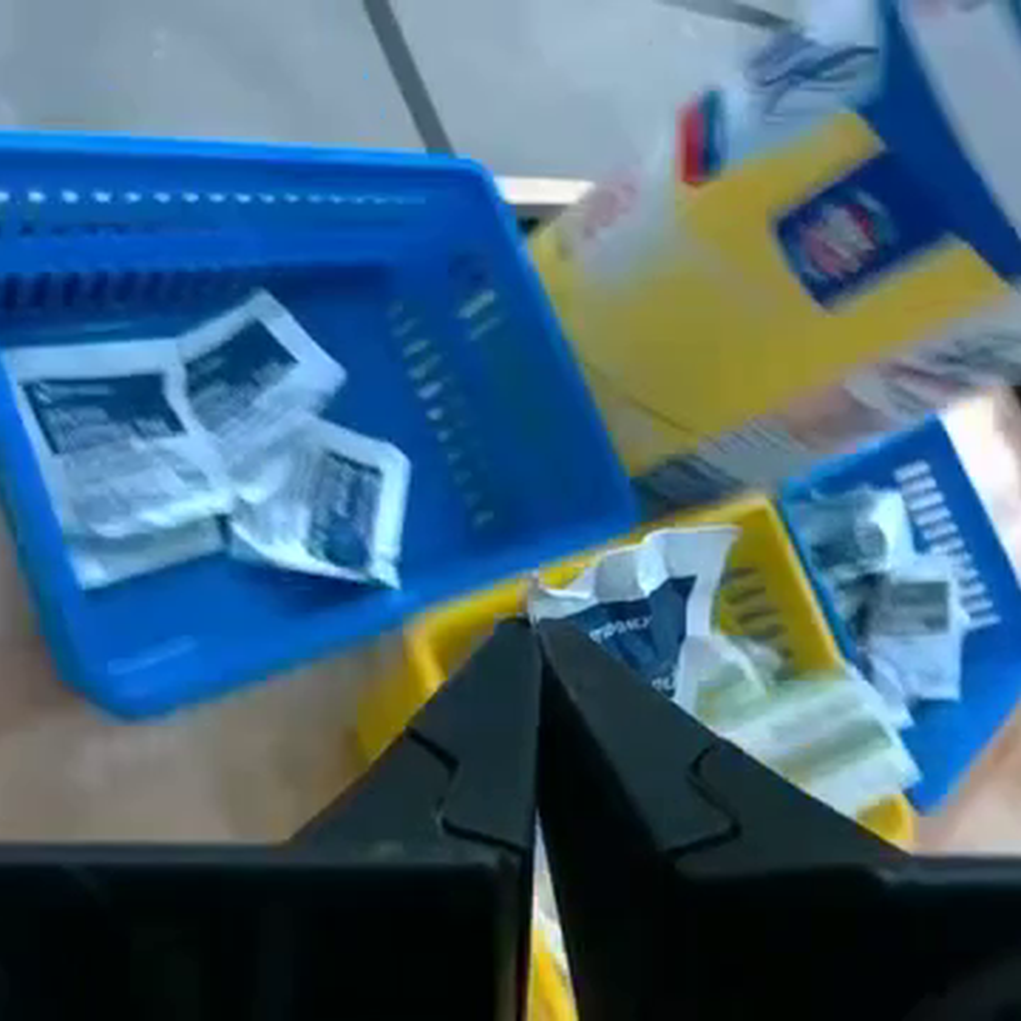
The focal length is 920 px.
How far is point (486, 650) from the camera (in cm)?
9.6
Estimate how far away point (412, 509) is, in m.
0.274
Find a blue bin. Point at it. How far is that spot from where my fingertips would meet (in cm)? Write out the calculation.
Where the fingertips would meet: at (540, 678), depth ~ 11.0 cm
Blue bin: at (103, 236), depth ~ 21.0 cm
Ahead = object depth - fingertip depth = 21.0 - 11.0 = 10.0 cm
Right of the fingertips ~ -9.1 cm
Down from the fingertips ~ -8.4 cm
Straight-line distance = sqrt(ahead**2 + right**2 + down**2) = sqrt(10.0**2 + (-9.1)**2 + (-8.4)**2) = 15.9 cm
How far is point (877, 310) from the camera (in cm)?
20.3
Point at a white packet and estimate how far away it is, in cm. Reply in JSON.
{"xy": [324, 526], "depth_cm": 25.0}
